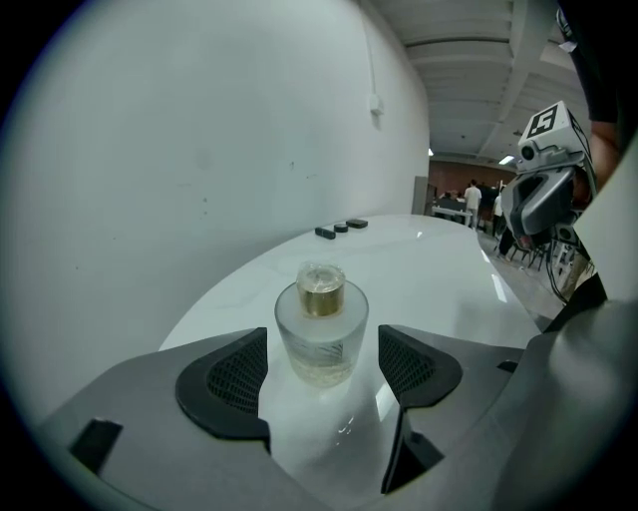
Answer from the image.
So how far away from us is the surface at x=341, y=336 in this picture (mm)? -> The surface at x=341, y=336 lies at roughly 81mm from the camera.
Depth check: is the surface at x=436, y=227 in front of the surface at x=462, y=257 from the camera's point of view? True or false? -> false
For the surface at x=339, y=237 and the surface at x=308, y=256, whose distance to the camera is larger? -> Of the two, the surface at x=339, y=237 and the surface at x=308, y=256, the farther is the surface at x=339, y=237.
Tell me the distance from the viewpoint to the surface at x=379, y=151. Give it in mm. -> From where the picture was taken, the surface at x=379, y=151 is about 706mm away.
